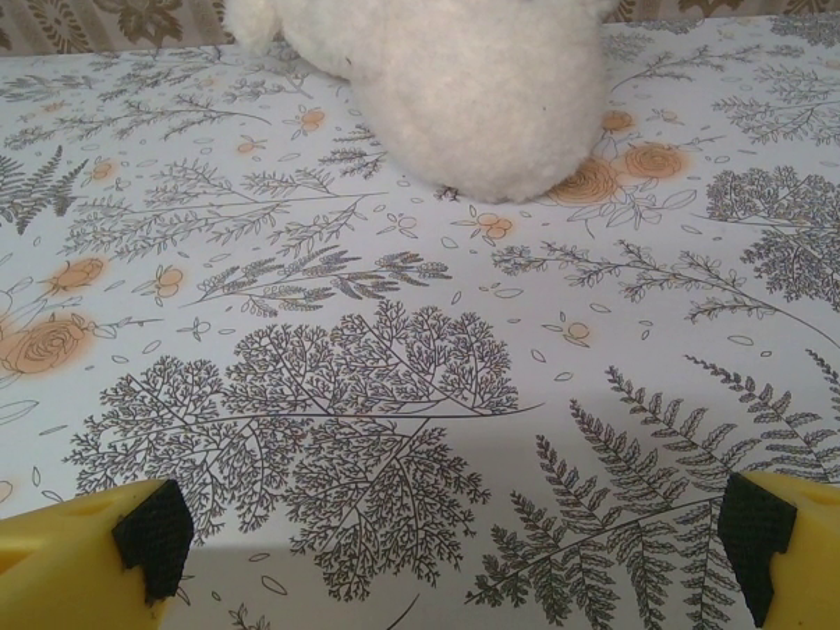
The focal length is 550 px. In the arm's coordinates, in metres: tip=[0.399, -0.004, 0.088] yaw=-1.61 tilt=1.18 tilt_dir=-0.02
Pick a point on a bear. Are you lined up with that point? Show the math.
Bear: pixel (446, 59)
Going straight down, the gripper lands at: (472, 609)
Offset right in the image ~ 0.001 m
Offset up in the image ~ 0.161 m
Image right, in the arm's axes = (cos(yaw), sin(yaw)) = (cos(-1.61), sin(-1.61)) = (-0.039, -0.999)
Image up, in the arm's axes = (-sin(yaw), cos(yaw)) = (0.999, -0.039)
Move = offset right * image right + offset up * image up = 0.001 * (-0.039, -0.999) + 0.161 * (0.999, -0.039) = (0.161, -0.007) m
Goal = tip + move = (0.399, -0.004) + (0.161, -0.007) = (0.560, -0.011) m
Length of the move = sqrt(0.161**2 + (-0.007)**2) = 0.161 m
Lined up (within 0.02 m)? 0.161 >= 0.02, so no
